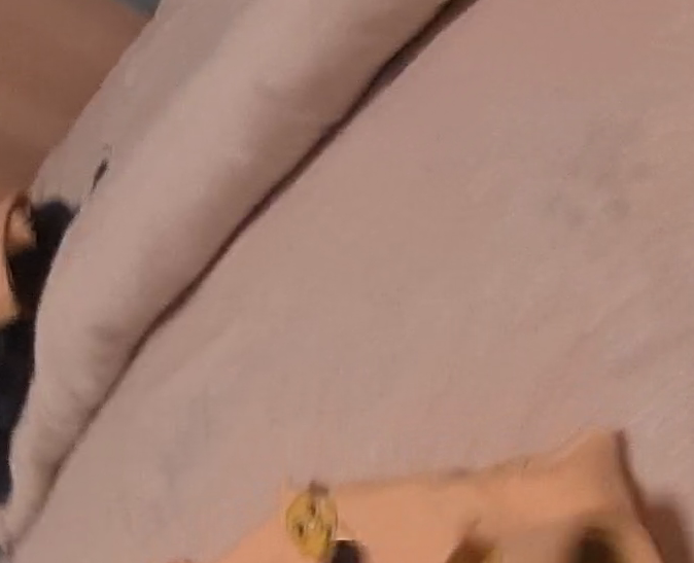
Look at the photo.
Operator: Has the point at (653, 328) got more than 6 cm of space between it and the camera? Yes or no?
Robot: Yes
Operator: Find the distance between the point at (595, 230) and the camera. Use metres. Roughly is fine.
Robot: About 0.15 m
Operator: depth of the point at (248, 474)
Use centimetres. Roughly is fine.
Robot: About 25 cm
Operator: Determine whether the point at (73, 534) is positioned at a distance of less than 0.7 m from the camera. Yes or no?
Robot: Yes
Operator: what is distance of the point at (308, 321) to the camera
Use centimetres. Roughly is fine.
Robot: About 26 cm
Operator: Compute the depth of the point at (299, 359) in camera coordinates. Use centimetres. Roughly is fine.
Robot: About 25 cm
